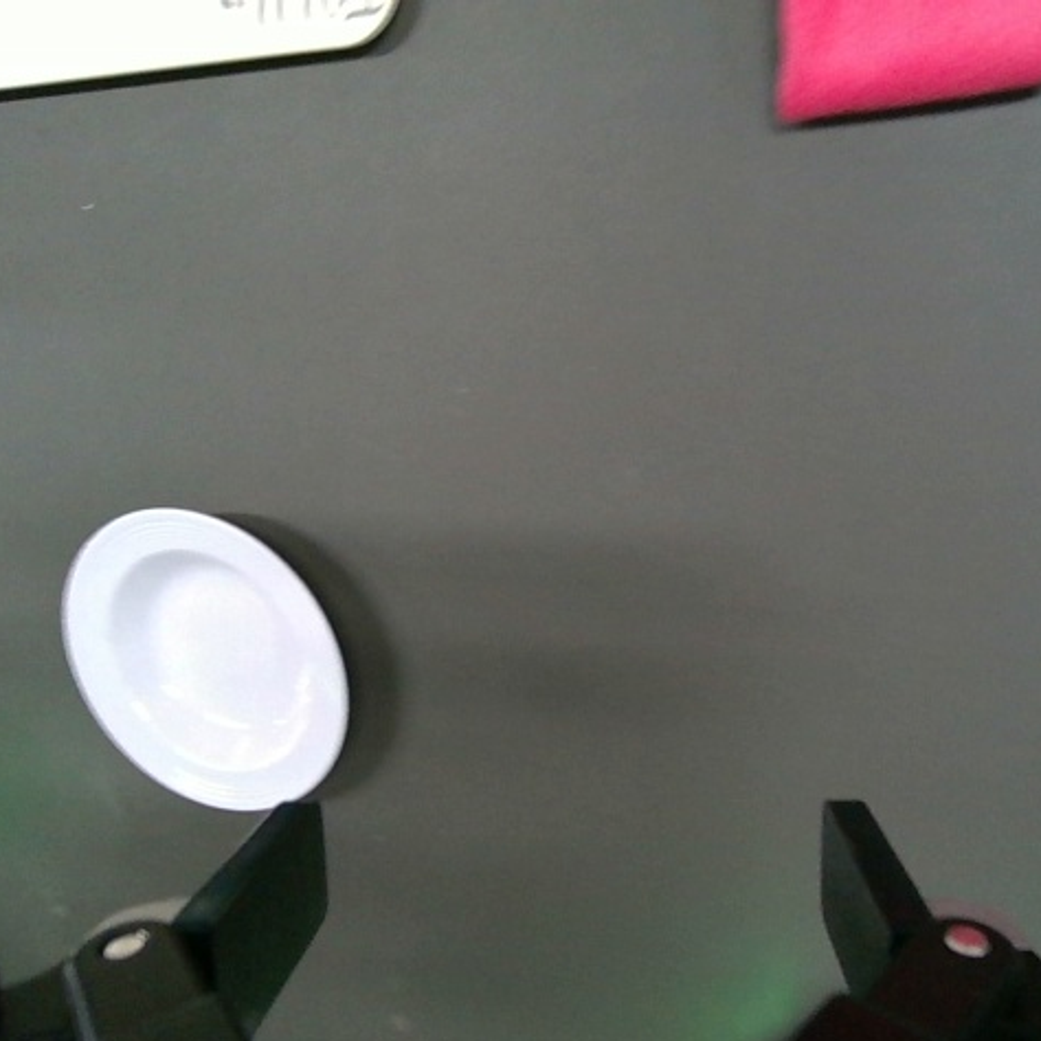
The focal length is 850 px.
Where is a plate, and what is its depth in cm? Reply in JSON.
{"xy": [203, 653], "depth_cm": 59.5}
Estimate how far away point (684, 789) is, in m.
0.534
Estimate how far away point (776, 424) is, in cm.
45.6
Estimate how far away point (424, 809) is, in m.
0.597
